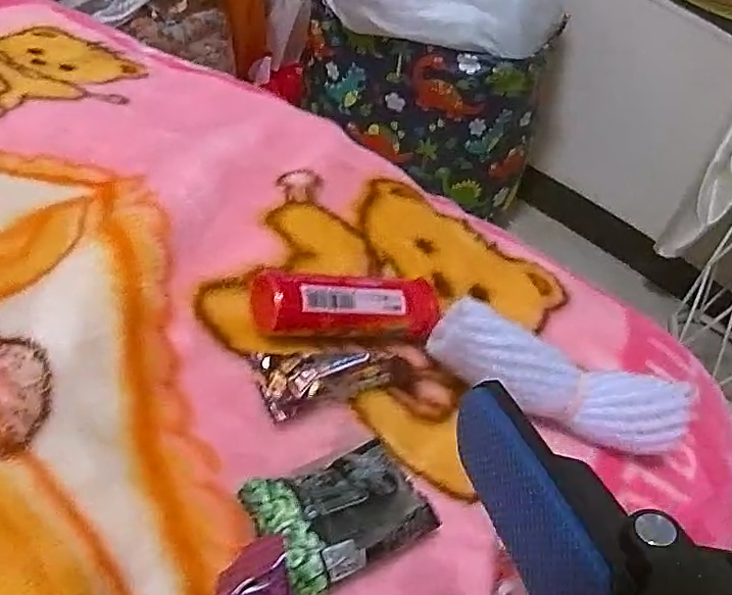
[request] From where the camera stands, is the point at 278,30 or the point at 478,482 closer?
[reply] point at 478,482
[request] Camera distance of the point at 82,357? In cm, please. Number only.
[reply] 22.7
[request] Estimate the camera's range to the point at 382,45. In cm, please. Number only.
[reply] 110.7
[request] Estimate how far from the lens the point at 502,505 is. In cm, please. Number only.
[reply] 10.3
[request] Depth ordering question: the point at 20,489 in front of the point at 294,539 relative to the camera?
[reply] Yep.
